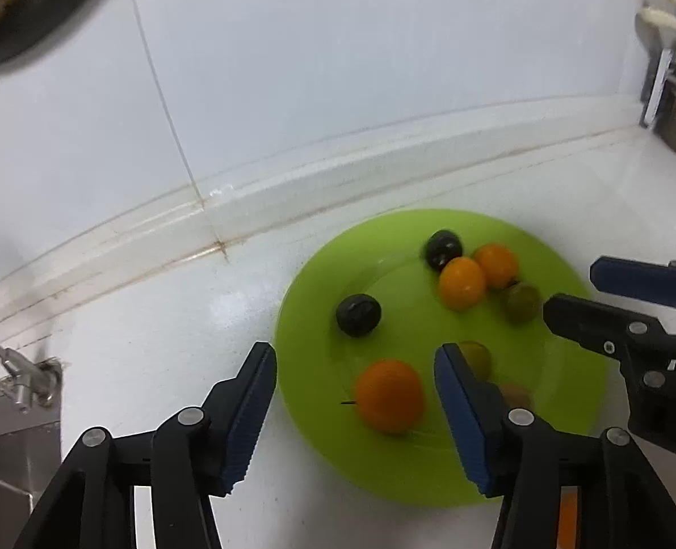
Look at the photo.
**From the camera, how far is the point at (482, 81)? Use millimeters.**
289

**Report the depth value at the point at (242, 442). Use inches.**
3.3

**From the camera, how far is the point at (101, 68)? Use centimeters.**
16.9

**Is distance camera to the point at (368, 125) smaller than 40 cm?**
yes

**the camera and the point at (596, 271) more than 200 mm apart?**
no

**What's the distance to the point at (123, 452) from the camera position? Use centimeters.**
7.0

